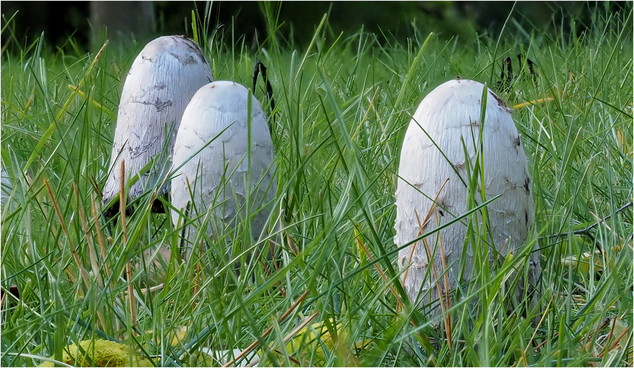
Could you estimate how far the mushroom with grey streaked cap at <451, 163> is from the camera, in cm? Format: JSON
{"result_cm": 39.6}

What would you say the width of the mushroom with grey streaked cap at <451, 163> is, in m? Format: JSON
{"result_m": 0.057}

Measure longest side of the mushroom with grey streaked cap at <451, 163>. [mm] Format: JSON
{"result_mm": 102}

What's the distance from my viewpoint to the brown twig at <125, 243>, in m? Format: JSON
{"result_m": 0.415}

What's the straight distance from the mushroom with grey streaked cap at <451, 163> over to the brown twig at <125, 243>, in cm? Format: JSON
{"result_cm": 14.7}

